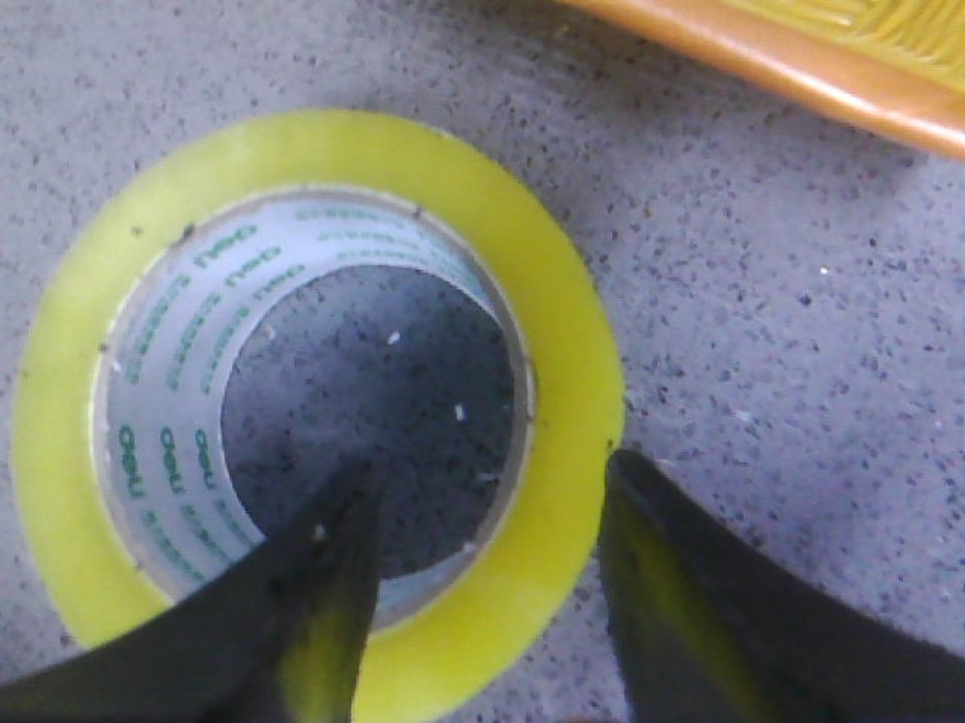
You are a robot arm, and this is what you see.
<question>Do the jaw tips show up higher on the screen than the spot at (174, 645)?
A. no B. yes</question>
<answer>B.</answer>
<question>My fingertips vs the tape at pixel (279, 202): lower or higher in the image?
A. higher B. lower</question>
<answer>B.</answer>
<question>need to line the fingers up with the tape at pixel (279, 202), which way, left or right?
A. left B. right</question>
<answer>A.</answer>
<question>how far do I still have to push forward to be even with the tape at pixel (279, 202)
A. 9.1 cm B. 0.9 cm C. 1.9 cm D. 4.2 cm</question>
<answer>D.</answer>
